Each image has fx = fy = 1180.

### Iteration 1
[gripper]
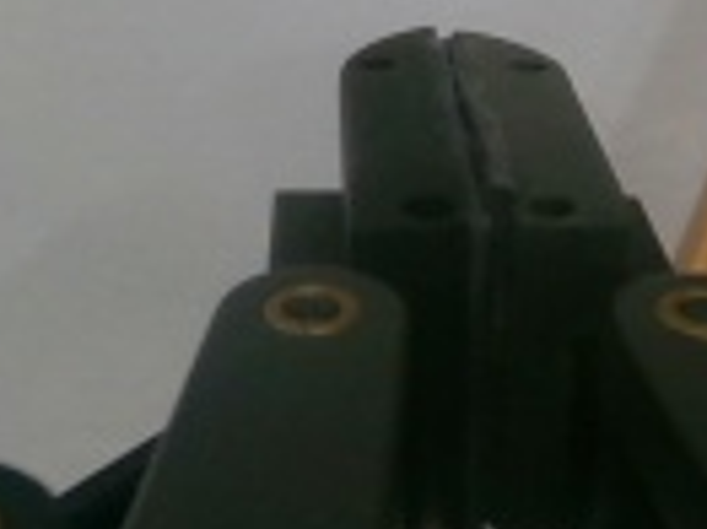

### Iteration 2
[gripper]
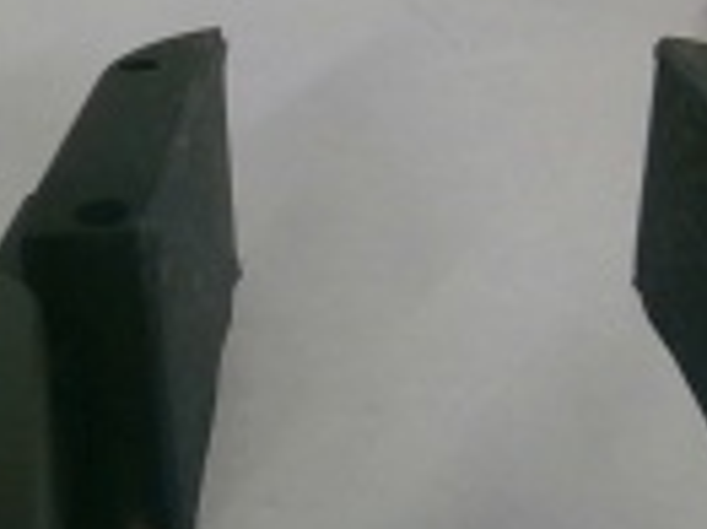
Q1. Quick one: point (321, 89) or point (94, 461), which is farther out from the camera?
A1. I'd go with point (321, 89).

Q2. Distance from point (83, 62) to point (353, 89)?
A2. approx 3.4 cm

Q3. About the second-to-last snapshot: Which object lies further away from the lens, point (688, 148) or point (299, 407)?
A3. Point (688, 148) is more distant.

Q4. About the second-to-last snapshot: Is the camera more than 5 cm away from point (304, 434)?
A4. yes

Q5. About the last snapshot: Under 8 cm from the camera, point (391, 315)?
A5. no

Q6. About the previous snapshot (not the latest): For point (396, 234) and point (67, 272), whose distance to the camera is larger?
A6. I think point (67, 272).

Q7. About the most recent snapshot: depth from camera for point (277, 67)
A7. Around 14.7 cm.

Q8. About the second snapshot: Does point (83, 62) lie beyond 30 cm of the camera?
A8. no

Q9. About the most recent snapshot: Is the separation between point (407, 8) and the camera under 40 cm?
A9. yes

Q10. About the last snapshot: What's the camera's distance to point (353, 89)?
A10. That's 14.9 cm.

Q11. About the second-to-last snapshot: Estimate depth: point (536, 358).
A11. It's about 8.5 cm away.

